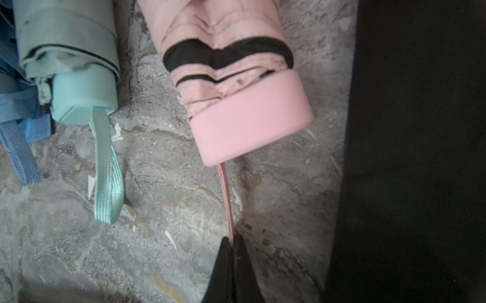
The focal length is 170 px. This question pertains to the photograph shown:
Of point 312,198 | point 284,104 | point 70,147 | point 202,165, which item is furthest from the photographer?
point 70,147

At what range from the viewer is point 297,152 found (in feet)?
0.293

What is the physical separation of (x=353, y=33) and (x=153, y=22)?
0.094 meters

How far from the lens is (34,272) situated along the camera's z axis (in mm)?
168

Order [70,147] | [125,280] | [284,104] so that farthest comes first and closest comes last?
[70,147] → [125,280] → [284,104]

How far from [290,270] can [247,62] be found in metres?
0.098

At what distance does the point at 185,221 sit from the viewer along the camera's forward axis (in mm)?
111

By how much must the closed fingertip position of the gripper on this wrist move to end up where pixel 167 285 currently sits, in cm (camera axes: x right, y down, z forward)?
(-4.6, 3.6, 2.1)

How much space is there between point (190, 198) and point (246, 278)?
0.190 feet

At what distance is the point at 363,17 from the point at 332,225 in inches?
3.59

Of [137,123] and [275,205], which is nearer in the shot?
[275,205]

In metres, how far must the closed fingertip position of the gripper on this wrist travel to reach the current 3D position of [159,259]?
0.061

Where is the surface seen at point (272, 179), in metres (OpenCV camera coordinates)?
(0.021, 0.015, 0.093)

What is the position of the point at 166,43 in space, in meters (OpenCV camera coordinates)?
(-0.030, -0.043, 0.074)

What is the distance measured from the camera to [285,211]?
0.299ft

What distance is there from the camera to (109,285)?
13.4cm

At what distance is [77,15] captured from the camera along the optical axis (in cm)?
9.7

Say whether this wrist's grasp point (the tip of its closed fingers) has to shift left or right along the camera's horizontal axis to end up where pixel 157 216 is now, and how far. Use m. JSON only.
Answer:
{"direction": "left", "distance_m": 0.054}

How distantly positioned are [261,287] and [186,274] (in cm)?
5.0

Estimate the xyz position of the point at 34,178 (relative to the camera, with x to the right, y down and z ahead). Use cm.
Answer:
(-17.7, 2.4, 15.0)

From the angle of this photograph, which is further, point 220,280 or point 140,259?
point 140,259

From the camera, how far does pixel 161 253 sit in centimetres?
11.8

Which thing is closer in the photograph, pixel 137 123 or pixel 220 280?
pixel 220 280

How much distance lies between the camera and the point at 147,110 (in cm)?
12.2

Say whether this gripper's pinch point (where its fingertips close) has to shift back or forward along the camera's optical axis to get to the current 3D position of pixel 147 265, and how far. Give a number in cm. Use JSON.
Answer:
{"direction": "forward", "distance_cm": 2.7}

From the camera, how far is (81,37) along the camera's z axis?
0.097 metres

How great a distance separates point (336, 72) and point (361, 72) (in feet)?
0.033
